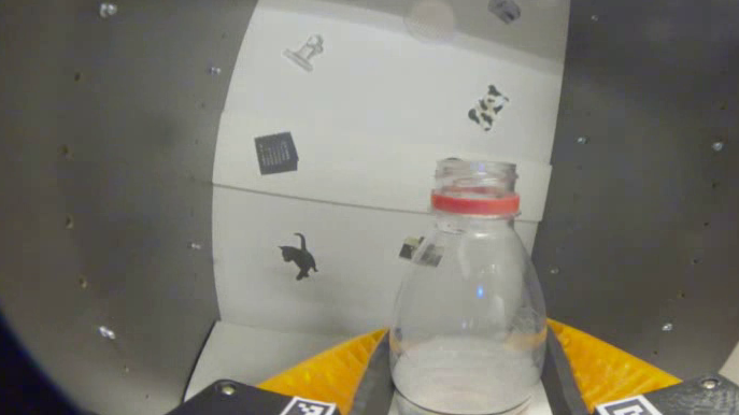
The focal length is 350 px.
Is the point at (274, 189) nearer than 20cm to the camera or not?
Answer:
no
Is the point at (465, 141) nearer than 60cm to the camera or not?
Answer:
yes
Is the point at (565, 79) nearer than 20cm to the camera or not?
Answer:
no
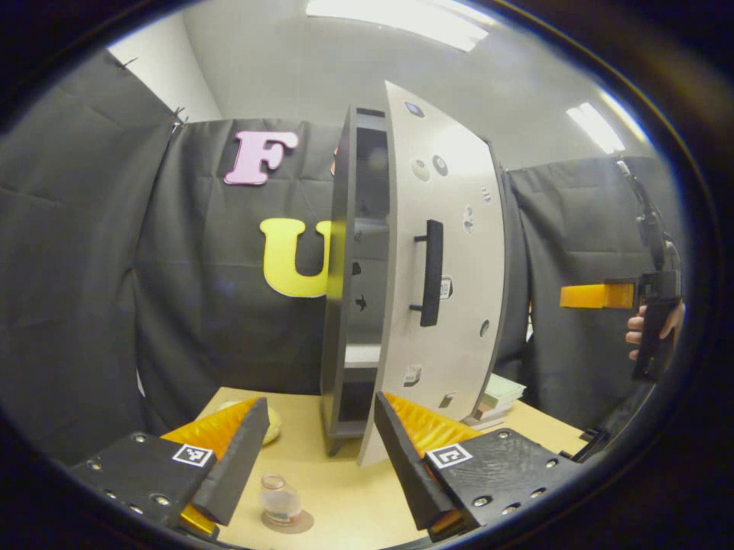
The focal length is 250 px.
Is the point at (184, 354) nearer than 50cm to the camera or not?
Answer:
no
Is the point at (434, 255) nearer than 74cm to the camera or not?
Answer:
yes
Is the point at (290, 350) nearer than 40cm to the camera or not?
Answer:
no
